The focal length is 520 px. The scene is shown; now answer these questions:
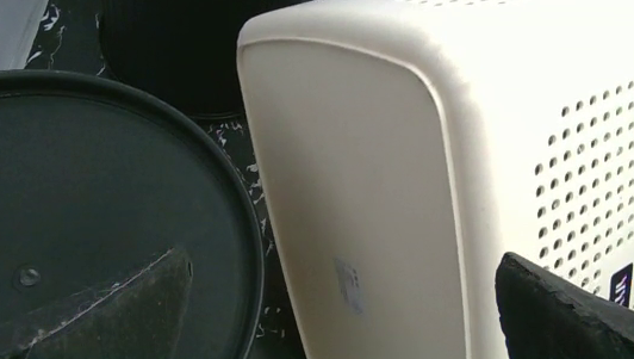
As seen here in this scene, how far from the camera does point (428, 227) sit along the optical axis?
9.27 inches

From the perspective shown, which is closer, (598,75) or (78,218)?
(598,75)

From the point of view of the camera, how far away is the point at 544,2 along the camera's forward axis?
23.2 cm

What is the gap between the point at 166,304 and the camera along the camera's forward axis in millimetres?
132

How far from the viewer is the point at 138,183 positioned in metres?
0.292

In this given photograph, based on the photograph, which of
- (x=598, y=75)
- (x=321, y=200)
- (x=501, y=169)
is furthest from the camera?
(x=321, y=200)

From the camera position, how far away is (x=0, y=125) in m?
0.283

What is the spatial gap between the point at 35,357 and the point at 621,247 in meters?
0.277

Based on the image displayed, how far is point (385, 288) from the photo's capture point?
0.945 ft

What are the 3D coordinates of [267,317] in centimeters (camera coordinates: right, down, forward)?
(-4.9, 14.0, 52.2)

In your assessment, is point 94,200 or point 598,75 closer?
point 598,75

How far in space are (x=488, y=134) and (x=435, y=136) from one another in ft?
0.070

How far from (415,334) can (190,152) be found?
16.4 cm

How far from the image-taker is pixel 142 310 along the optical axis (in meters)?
0.117

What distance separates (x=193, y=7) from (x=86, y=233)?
0.268m

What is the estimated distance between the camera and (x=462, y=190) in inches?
8.35

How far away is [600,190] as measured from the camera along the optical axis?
24.3cm

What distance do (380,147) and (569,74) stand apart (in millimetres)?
90

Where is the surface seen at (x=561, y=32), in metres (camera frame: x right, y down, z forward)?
(0.110, -0.066, 0.225)

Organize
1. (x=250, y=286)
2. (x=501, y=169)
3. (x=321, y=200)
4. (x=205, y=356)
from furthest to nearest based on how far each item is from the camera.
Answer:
(x=321, y=200)
(x=250, y=286)
(x=205, y=356)
(x=501, y=169)

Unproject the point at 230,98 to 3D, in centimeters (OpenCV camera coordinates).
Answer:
(-9.6, -9.2, 59.3)

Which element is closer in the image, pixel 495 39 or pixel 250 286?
pixel 495 39

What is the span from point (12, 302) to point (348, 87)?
194mm
